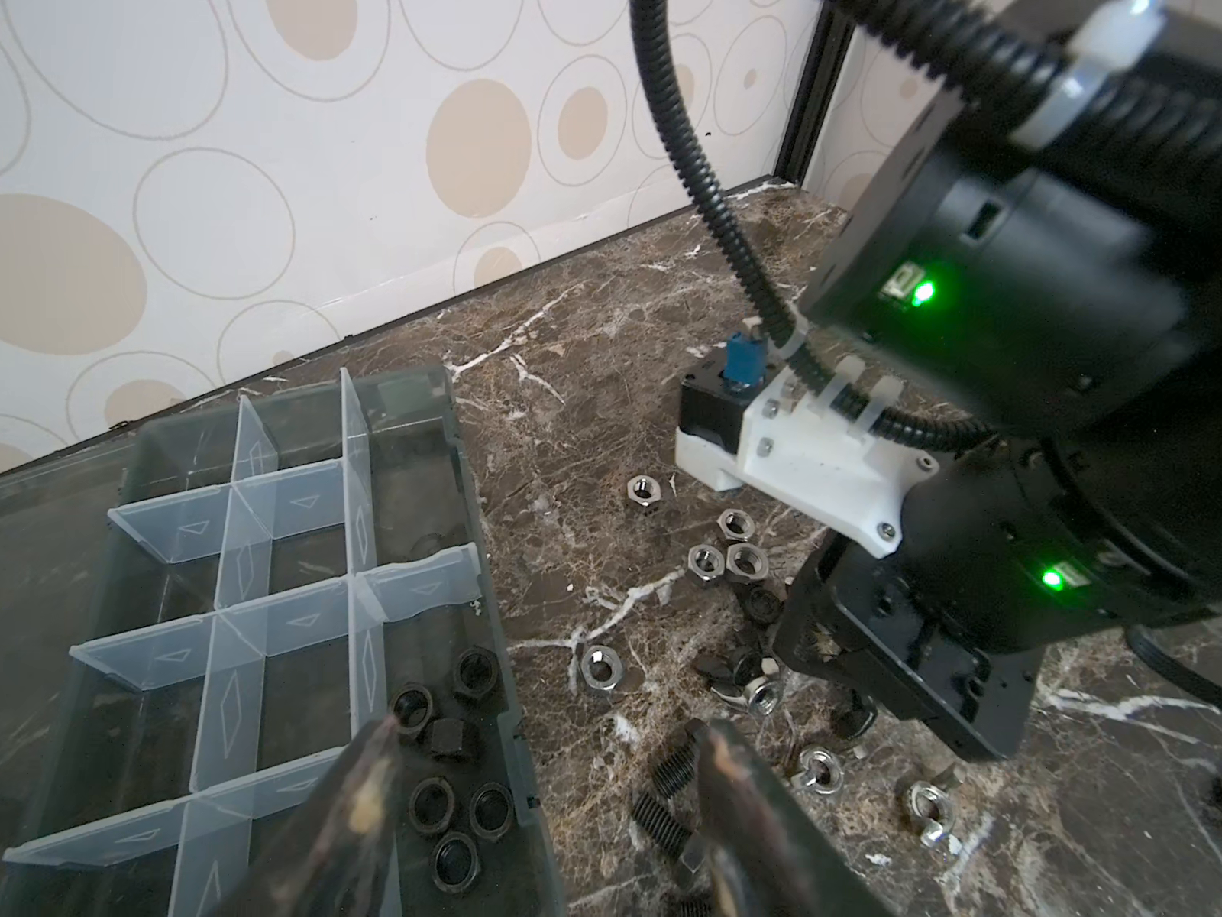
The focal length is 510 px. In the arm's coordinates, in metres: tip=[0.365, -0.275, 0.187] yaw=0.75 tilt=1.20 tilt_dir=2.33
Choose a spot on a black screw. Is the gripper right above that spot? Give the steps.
Black screw: pixel (667, 832)
Spot straight below the gripper: (556, 850)
Offset right in the picture ≈ 0.049 m
Offset up in the picture ≈ 0.009 m
Picture right, in the arm's axes = (cos(yaw), sin(yaw)) = (cos(0.75), sin(0.75)) = (0.732, 0.682)
Picture up, in the arm's axes = (-sin(yaw), cos(yaw)) = (-0.682, 0.732)
Move = offset right × picture right + offset up × picture up = 0.049 × (0.732, 0.682) + 0.009 × (-0.682, 0.732) = (0.030, 0.040) m
New position = tip + move = (0.365, -0.275) + (0.030, 0.040) = (0.395, -0.235) m
Distance to move = √(0.030² + 0.040²) = 0.050 m
Lined up (within 0.02 m)? 0.050 ≥ 0.02, so no
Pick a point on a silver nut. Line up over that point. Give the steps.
Silver nut: pixel (744, 555)
Spot straight below the gripper: (556, 850)
Offset right in the picture ≈ 0.115 m
Offset up in the picture ≈ 0.139 m
Picture right, in the arm's axes = (cos(yaw), sin(yaw)) = (cos(0.75), sin(0.75)) = (0.732, 0.682)
Picture up, in the arm's axes = (-sin(yaw), cos(yaw)) = (-0.682, 0.732)
Move = offset right × picture right + offset up × picture up = 0.115 × (0.732, 0.682) + 0.139 × (-0.682, 0.732) = (-0.011, 0.180) m
New position = tip + move = (0.365, -0.275) + (-0.011, 0.180) = (0.354, -0.095) m
Distance to move = √((-0.011)² + 0.180²) = 0.180 m
Lined up to begin with (within 0.02 m)? 0.180 ≥ 0.02, so no
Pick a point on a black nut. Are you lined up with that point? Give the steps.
Black nut: pixel (473, 676)
Spot straight below the gripper: (556, 850)
Offset right in the picture ≈ -0.041 m
Offset up in the picture ≈ 0.073 m
Picture right, in the arm's axes = (cos(yaw), sin(yaw)) = (cos(0.75), sin(0.75)) = (0.732, 0.682)
Picture up, in the arm's axes = (-sin(yaw), cos(yaw)) = (-0.682, 0.732)
Move = offset right × picture right + offset up × picture up = -0.041 × (0.732, 0.682) + 0.073 × (-0.682, 0.732) = (-0.080, 0.025) m
New position = tip + move = (0.365, -0.275) + (-0.080, 0.025) = (0.285, -0.250) m
Distance to move = √((-0.080)² + 0.025²) = 0.084 m
Lined up (within 0.02 m)? 0.084 ≥ 0.02, so no
